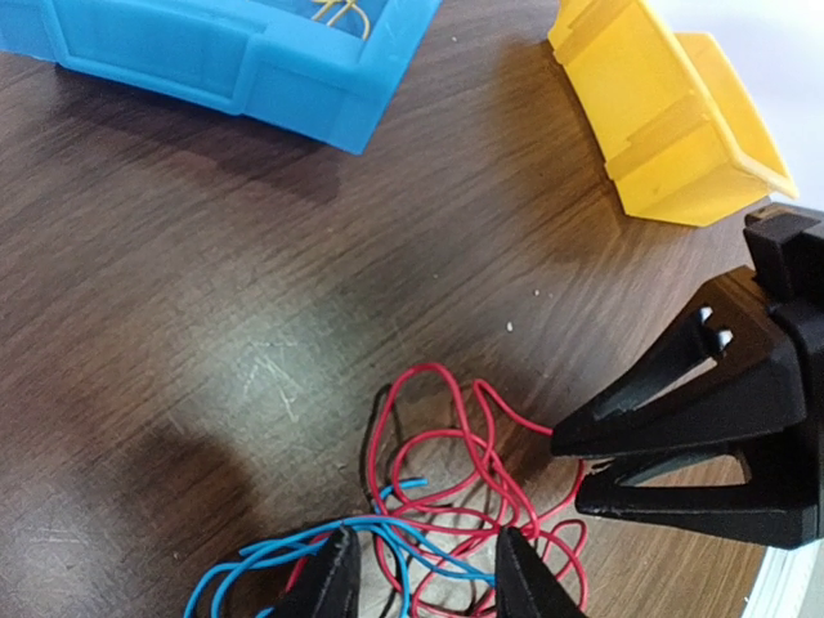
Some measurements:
Where should a robot be, right or left of the blue bin at (255, 58), to pull it away from the side edge of the picture it's nearest? Right.
Suppose a fan blew on the blue bin at (255, 58) from the side that faces the centre of the picture. Which way would it get pushed, right or left? Left.
Which border of the frame, right or left, lies nearest the yellow bin at (690, 155)? Right.
